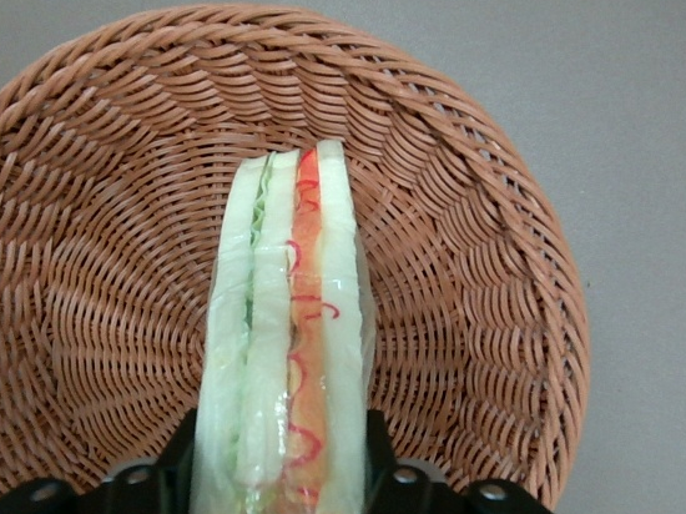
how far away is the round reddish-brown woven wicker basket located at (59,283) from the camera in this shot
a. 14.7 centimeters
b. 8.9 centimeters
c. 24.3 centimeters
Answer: c
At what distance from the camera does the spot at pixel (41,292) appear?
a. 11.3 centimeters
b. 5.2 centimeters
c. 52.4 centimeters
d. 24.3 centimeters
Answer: d
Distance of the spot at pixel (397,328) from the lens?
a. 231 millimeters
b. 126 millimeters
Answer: a
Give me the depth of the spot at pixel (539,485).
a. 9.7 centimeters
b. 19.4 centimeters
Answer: b
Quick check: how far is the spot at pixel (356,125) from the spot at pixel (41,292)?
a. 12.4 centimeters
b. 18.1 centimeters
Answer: b
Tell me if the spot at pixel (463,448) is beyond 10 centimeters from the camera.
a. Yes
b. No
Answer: a
